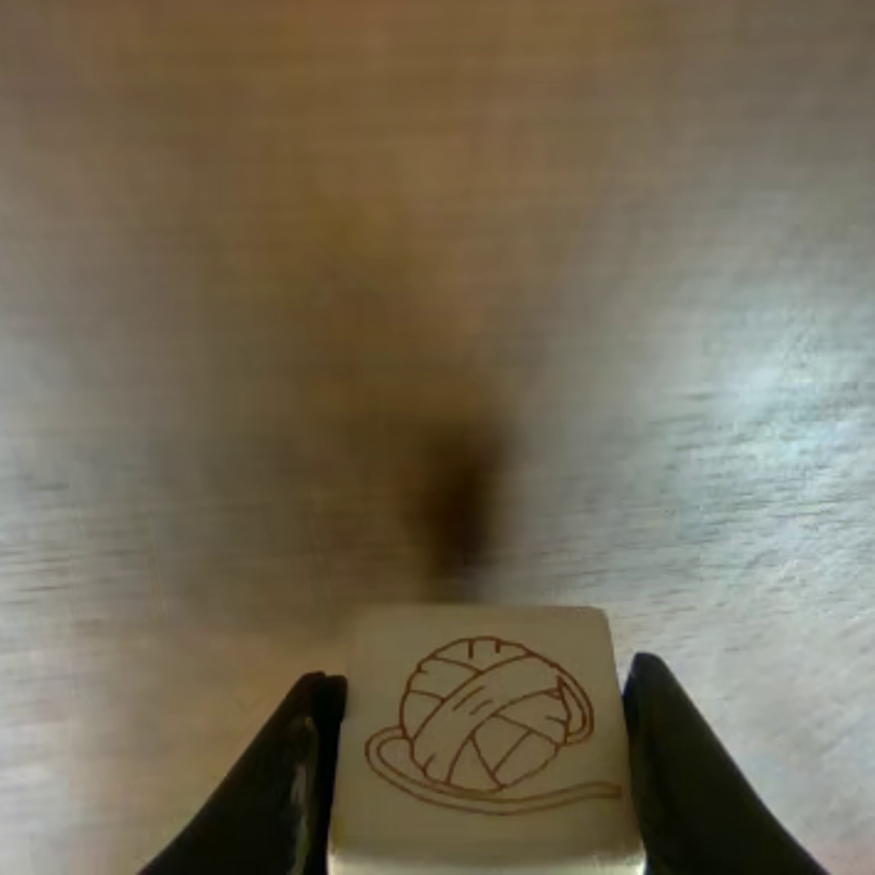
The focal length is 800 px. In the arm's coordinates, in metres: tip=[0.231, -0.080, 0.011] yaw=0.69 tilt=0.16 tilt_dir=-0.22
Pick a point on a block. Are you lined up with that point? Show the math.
Block: pixel (481, 743)
Going straight down, the gripper lands at: (441, 575)
Gap right in the image ≈ 0.002 m
Gap up in the image ≈ 0.013 m, ignoring height (the point only appears below the landing spot because of the viewpoint)
Image right, in the arm's axes = (cos(yaw), sin(yaw)) = (cos(0.69), sin(0.69)) = (0.771, 0.637)
Image up, in the arm's axes = (-sin(yaw), cos(yaw)) = (-0.637, 0.771)
Move = gap right × image right + gap up × image up = 0.002 × (0.771, 0.637) + 0.013 × (-0.637, 0.771) = (-0.007, 0.011) m
New position = tip + move = (0.231, -0.080) + (-0.007, 0.011) = (0.224, -0.069) m
Length of the move = √((-0.007)² + 0.011²) = 0.013 m
Lined up (within 0.02 m)? 0.013 < 0.02, so yes
